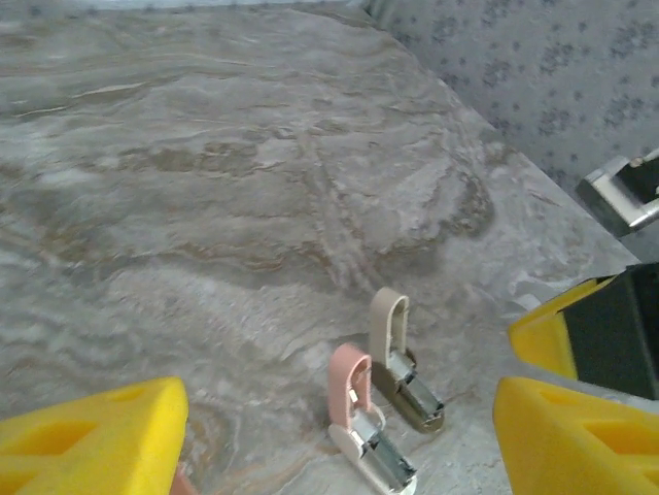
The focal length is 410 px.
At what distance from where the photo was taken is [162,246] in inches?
11.67

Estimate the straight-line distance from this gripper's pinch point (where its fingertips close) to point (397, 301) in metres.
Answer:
0.165

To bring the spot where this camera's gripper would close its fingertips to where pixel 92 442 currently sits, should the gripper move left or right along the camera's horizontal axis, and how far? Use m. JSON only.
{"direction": "left", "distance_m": 0.039}

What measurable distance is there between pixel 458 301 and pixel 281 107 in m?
0.274

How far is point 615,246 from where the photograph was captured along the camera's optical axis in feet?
1.692

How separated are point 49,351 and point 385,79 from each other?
1.621ft

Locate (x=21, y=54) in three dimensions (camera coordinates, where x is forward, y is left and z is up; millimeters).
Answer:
(353, 277, 171)

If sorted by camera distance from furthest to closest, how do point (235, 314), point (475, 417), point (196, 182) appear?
point (196, 182), point (475, 417), point (235, 314)

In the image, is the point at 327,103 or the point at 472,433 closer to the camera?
the point at 472,433

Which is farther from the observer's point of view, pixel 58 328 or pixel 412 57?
pixel 412 57

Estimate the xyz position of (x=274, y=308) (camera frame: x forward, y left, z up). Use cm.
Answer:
(30.0, 4.5, -4.5)

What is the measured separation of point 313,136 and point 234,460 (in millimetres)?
314

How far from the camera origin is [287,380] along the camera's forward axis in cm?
27.4

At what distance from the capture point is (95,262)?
0.273m

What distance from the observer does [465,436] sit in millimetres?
295

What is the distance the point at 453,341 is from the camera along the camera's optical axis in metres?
0.341

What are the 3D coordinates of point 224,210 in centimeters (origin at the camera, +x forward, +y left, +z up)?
(33.5, 9.1, 3.1)

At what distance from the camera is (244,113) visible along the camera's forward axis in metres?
0.413

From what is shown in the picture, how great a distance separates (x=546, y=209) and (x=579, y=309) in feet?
1.128

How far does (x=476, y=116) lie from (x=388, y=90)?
0.143 m

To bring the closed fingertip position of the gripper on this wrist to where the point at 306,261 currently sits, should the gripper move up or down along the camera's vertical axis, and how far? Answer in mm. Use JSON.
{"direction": "up", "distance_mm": 24}

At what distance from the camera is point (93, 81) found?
1.196 ft

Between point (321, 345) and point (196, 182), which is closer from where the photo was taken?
point (321, 345)

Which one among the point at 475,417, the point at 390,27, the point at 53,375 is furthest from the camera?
the point at 390,27

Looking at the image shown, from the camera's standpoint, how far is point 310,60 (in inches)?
20.27

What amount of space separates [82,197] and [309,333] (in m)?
0.196

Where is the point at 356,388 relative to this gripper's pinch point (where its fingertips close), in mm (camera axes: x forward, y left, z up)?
(154, -12, -51)
